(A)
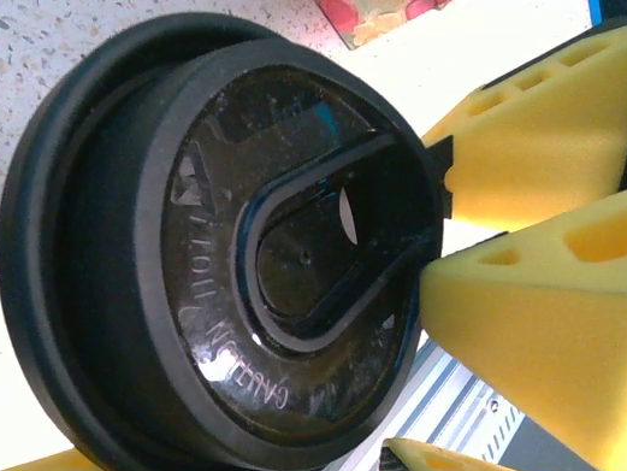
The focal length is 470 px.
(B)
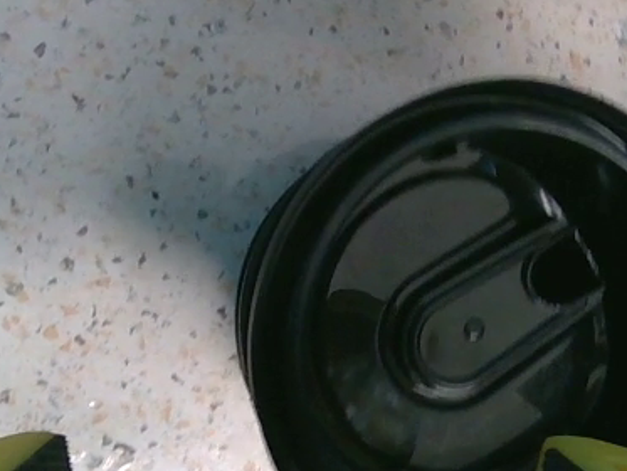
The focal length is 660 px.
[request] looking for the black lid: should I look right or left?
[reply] right
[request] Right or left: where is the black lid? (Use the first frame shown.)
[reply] left
